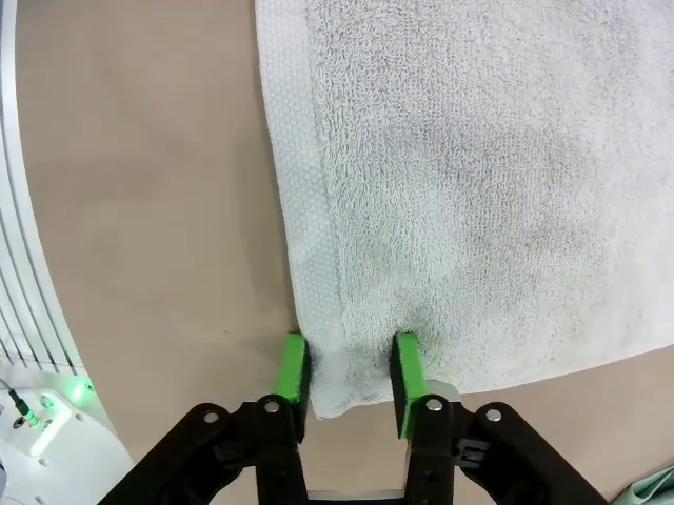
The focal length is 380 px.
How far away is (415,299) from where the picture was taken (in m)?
0.14

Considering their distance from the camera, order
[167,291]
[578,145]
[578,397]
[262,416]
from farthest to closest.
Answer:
[578,397]
[167,291]
[578,145]
[262,416]

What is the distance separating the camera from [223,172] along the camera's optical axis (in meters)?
0.12

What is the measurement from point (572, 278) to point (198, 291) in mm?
154

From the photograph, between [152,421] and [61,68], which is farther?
[152,421]

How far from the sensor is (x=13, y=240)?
0.28 meters

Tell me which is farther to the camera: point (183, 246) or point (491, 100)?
point (183, 246)

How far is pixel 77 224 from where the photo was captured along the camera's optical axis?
12.9 cm

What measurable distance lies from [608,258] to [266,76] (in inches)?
6.08

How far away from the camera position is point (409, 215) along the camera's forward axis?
0.427 feet

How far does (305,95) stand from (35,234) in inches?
12.41

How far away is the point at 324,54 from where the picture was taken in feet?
0.35

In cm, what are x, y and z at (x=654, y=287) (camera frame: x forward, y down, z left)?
(14.5, 1.4, -16.0)

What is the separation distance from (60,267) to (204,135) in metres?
0.09

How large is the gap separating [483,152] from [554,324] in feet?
0.28

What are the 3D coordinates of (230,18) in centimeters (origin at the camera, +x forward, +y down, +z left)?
(10.1, -7.7, 3.4)

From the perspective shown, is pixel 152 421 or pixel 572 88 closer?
pixel 572 88

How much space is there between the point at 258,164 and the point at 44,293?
324 millimetres

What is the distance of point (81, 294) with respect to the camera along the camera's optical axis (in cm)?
14.2

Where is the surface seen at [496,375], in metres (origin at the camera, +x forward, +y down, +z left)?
(0.162, 0.054, -0.074)

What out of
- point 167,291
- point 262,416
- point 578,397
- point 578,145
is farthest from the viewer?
point 578,397

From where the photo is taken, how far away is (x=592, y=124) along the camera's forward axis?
0.377 ft

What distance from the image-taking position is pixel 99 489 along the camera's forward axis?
313mm
